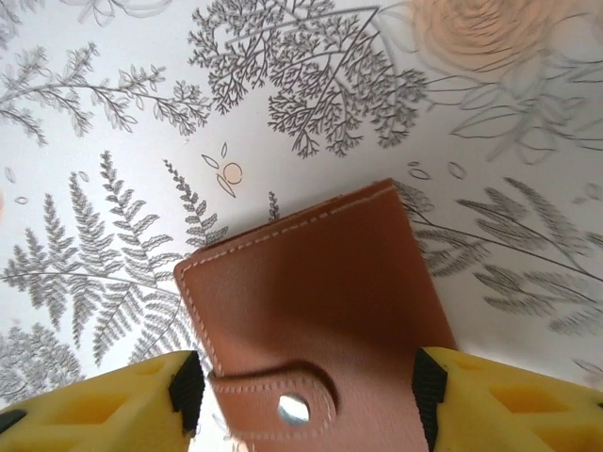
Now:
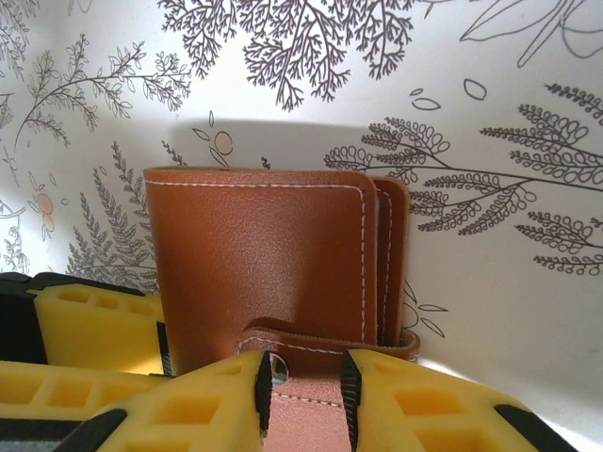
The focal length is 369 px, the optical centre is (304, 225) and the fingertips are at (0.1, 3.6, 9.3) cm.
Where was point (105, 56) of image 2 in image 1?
[114, 70]
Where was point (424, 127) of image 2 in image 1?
[415, 191]
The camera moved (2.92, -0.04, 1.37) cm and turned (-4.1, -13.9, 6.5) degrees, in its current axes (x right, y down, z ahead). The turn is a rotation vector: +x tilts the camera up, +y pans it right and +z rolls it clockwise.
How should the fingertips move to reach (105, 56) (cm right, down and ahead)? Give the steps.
Match in image 1: (114, 70)
Lens distortion: small
Corrected for the turn = (114, 70) rotated by (4.1, 13.9, -6.5) degrees = (196, 71)
Disparity in x = 196 − 105 = 91 px
Pixels from centre = 196 − 304 = -108 px
Depth = (focal length × move right − pixels from centre × move ahead) / disparity = (369 × 2.92 − (-108) × 1.37) / 91 = (1077.48 − (-147.96)) / 91 = 1225.44 / 91 = 13.5 cm
Right of the camera ≈ -7.4 cm
Down from the camera ≈ -6.3 cm
From the fingertips = (right, down, depth) − fingertips = (-7.4, -6.3, 13.5) − (0.1, 3.6, 9.3) = (-7.5, -9.9, 4.2) cm
Would closing now pinch that exact spot? no
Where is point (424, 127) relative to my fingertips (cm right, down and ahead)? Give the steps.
Match in image 1: (415, 191)
Lens distortion: small
Corrected for the turn = (415, 191) rotated by (4.1, 13.9, -6.5) degrees = (517, 139)
Disparity in x = 517 − 424 = 93 px
Pixels from centre = 517 − 304 = 213 px
Depth = (focal length × move right − pixels from centre × move ahead) / disparity = (369 × 2.92 − 213 × 1.37) / 93 = (1077.48 − 291.81) / 93 = 785.67 / 93 = 8.4 cm
Right of the camera = (x − centre x) × depth / focal length = (424 − 304) × 8.4 / 369 = 2.7 cm
Down from the camera = (y − centre y) × depth / focal length = (127 − 225) × 8.4 / 369 = -2.2 cm
From the fingertips = (right, down, depth) − fingertips = (2.7, -2.2, 8.4) − (0.1, 3.6, 9.3) = (2.6, -5.8, -0.9) cm
Would closing now pinch that exact spot? no
